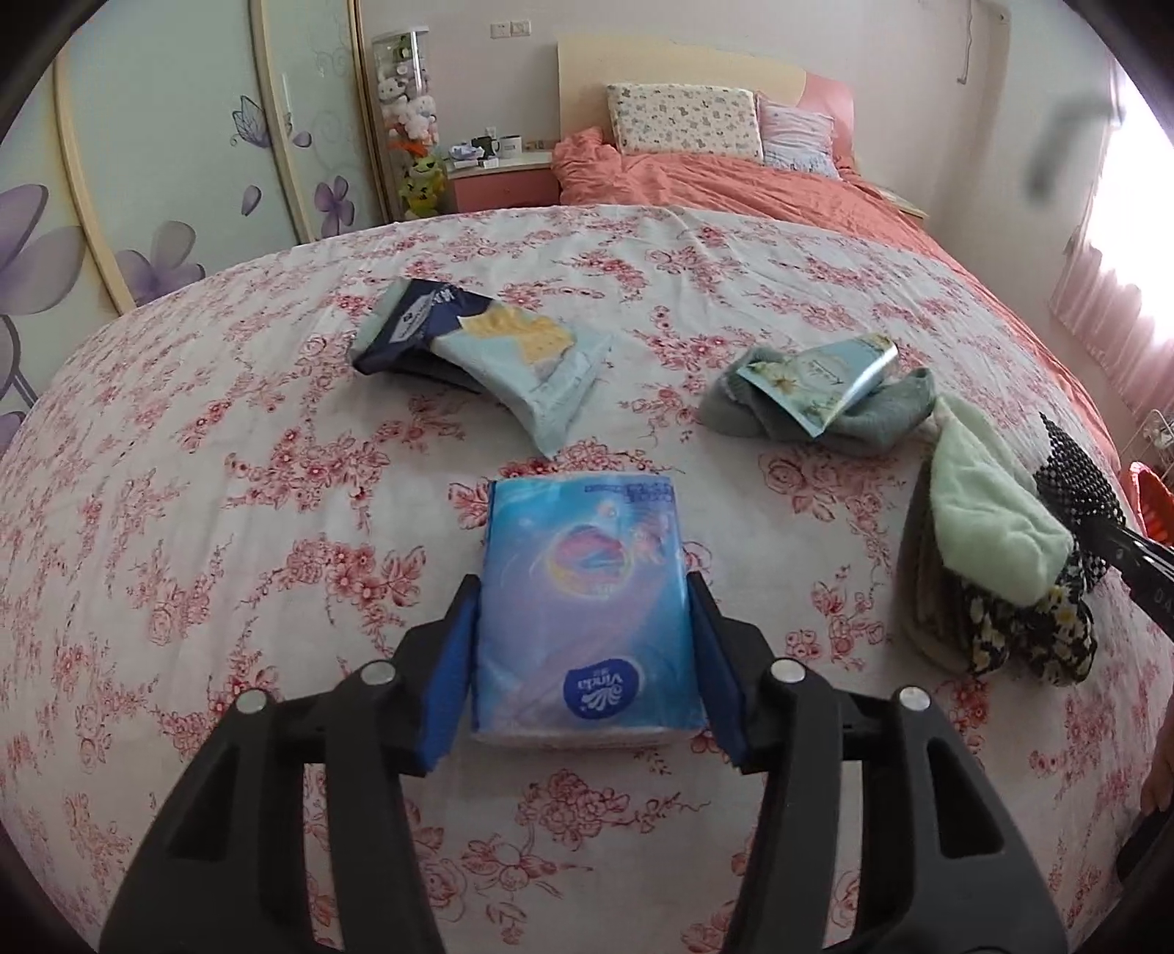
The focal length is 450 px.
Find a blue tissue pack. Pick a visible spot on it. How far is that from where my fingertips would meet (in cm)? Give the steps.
Where the fingertips would meet: pixel (583, 597), depth ≈ 13.1 cm
Blue tissue pack: pixel (585, 637), depth ≈ 9.9 cm
Forward = object depth - fingertip depth = 9.9 - 13.1 = -3.2 cm
Right of the fingertips ≈ 0.0 cm
Down from the fingertips ≈ 0.1 cm
Total distance = √(forward² + right² + down²) = √((-3.2)² + 0.0² + 0.1²) = 3.2 cm
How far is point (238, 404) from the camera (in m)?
0.19
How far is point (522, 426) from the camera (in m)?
0.17
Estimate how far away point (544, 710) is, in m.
0.09
